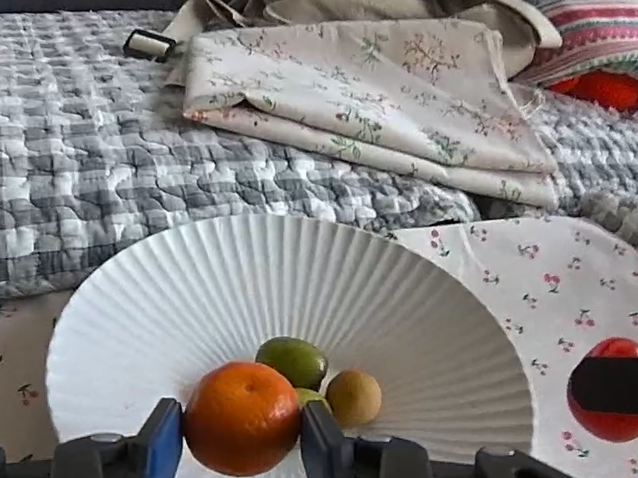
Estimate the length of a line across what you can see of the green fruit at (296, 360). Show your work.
True span ≈ 3.2 cm
Endpoints: (267, 341), (323, 379)
Span in the image = √((323 - 267)² + (379 - 341)²) = 68 px
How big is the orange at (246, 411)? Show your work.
True span ≈ 3.2 cm
Endpoints: (216, 471), (270, 367)
Span in the image = √((270 - 216)² + (471 - 367)²) = 117 px
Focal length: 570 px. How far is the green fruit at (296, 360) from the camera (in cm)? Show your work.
Depth = focal length · true span / span in the image = 570 · 3.2 / 68 = 26.8 cm
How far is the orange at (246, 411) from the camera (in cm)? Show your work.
Depth = focal length · true span / span in the image = 570 · 3.2 / 117 = 15.6 cm
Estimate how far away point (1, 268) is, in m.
0.292
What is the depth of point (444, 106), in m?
0.466
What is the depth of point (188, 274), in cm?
29.5
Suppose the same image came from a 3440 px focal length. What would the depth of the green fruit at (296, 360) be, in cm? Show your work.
Depth = focal length · true span / span in the image = 3440 · 3.2 / 68 = 161.9 cm
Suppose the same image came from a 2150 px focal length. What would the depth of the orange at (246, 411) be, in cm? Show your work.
Depth = focal length · true span / span in the image = 2150 · 3.2 / 117 = 58.8 cm
